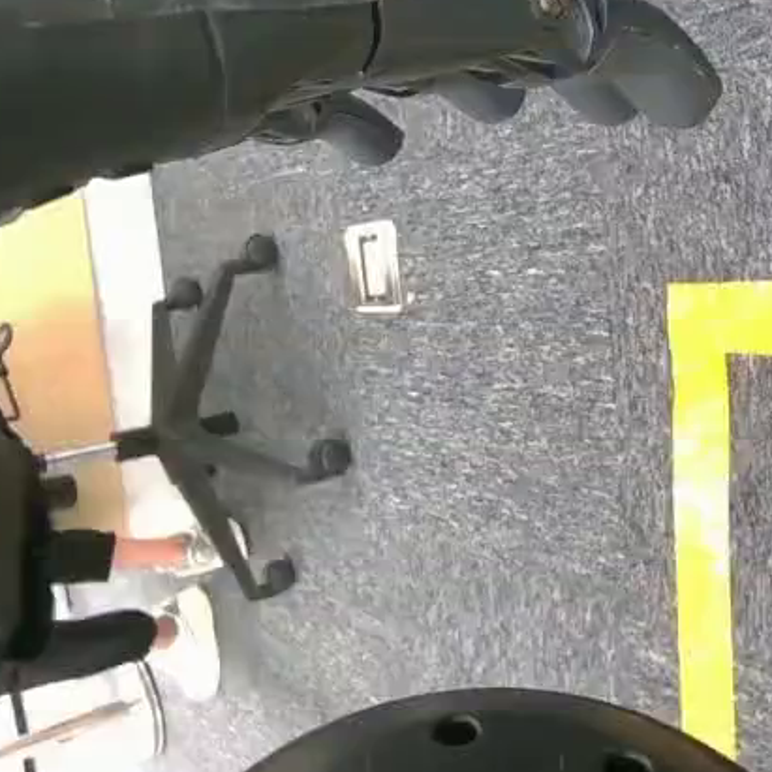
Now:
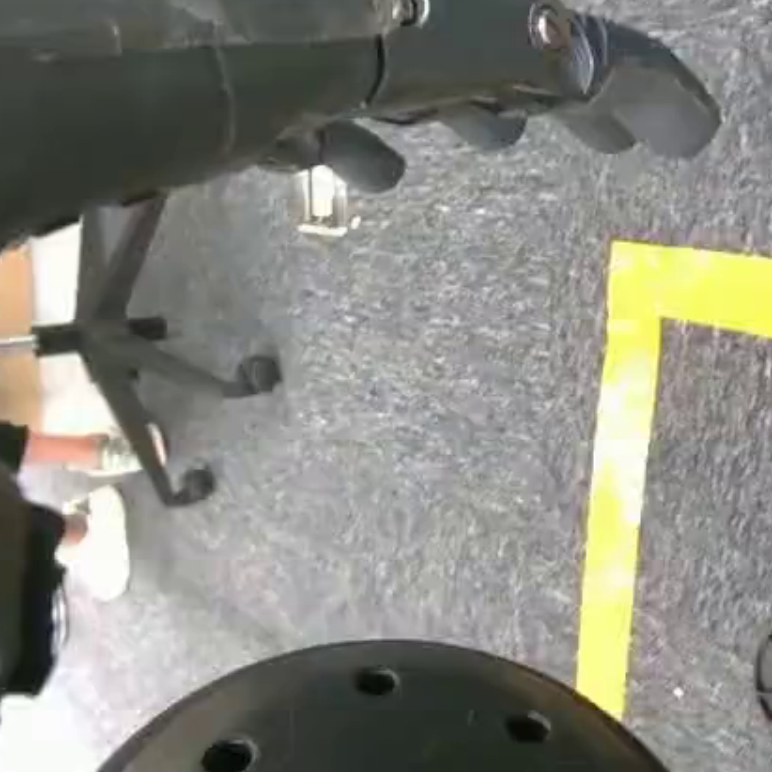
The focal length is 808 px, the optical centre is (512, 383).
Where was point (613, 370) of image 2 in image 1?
[683, 415]
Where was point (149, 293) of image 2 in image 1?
[219, 391]
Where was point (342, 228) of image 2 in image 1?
[398, 305]
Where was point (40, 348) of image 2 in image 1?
[121, 453]
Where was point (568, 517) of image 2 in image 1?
[654, 572]
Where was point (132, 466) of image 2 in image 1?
[215, 563]
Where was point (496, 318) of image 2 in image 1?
[558, 375]
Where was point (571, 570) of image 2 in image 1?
[664, 627]
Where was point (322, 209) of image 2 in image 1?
[376, 288]
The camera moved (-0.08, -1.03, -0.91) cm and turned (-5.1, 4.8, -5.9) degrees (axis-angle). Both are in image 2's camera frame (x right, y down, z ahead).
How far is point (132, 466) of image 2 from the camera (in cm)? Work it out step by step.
In image 1: (215, 563)
Lens distortion: small
Corrected for the turn = (215, 563) rotated by (5.1, -4.8, 5.9) degrees = (127, 458)
Shift in y = 458 - 466 = -8 px, too small to triangulate
Estimated depth ≈ 118.8 cm
